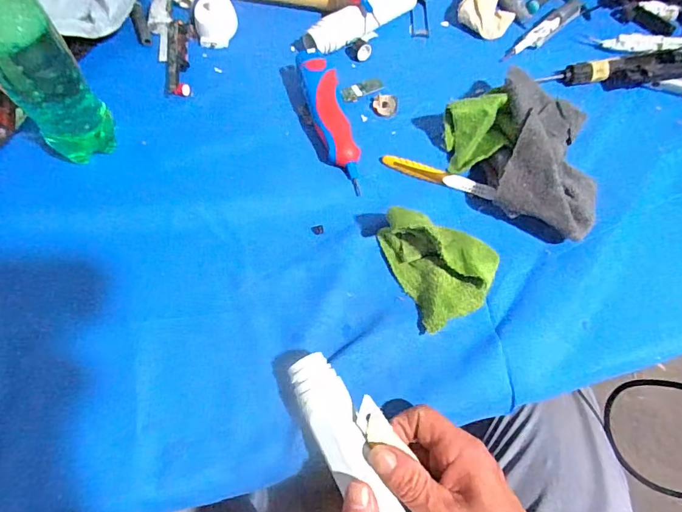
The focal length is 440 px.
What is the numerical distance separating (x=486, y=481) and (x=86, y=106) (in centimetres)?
42.5

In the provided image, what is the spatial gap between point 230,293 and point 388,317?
134 mm

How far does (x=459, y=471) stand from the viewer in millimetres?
272

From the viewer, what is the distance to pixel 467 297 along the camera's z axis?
1.162 ft

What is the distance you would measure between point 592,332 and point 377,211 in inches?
8.01

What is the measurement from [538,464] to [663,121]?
1.178 feet

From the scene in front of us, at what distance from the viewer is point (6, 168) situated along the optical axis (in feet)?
1.373

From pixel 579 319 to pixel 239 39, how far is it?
1.479 feet

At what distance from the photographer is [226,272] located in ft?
1.239

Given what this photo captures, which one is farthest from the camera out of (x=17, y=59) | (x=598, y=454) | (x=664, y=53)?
(x=664, y=53)

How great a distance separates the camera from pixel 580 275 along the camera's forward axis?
0.376 m

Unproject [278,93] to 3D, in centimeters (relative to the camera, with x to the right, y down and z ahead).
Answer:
(-6.7, -17.3, 46.6)

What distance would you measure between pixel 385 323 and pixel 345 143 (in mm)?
174

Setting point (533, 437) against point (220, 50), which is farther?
point (220, 50)

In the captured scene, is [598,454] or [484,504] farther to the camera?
[598,454]

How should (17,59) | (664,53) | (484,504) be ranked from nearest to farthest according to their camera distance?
(484,504)
(17,59)
(664,53)

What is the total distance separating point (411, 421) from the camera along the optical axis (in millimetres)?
301

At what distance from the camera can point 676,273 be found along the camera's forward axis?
376 mm

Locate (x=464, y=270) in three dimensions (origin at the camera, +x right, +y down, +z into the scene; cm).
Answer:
(9.8, 1.1, 34.8)

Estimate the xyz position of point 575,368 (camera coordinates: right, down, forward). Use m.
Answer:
(0.181, 0.087, 0.339)

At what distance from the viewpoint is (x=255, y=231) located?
0.394 meters

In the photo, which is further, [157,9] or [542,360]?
[157,9]

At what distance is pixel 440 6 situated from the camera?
52.3 centimetres
